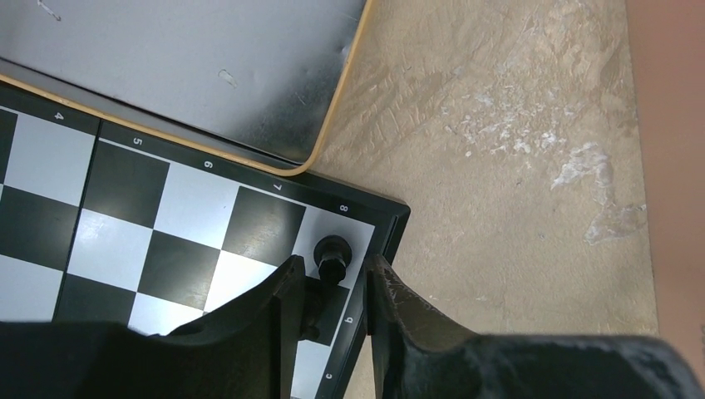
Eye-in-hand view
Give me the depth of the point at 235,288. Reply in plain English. Depth: 16.8 centimeters.
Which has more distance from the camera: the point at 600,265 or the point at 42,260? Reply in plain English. The farther one is the point at 600,265.
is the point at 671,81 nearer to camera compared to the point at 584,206 yes
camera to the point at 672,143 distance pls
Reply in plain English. Roughly 16.6 centimeters from the viewpoint.
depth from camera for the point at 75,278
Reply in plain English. It's 16.2 centimeters away.
